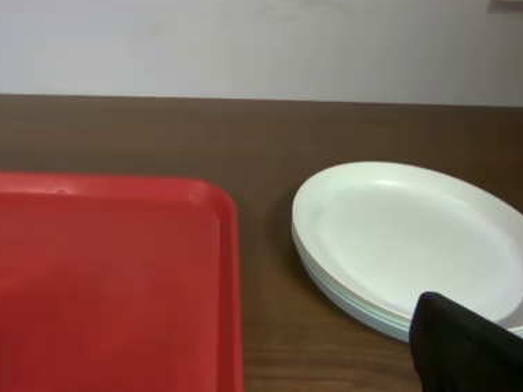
Distance of the red tray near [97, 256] from the lens in centimetres? Return JSON. Answer: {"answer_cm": 34.5}
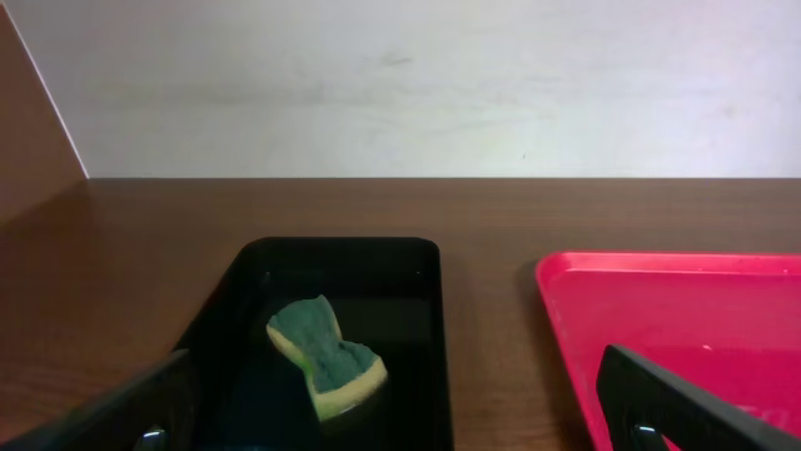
Distance of the red tray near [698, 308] from the lens in centimetres? Return JSON. Answer: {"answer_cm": 35.4}
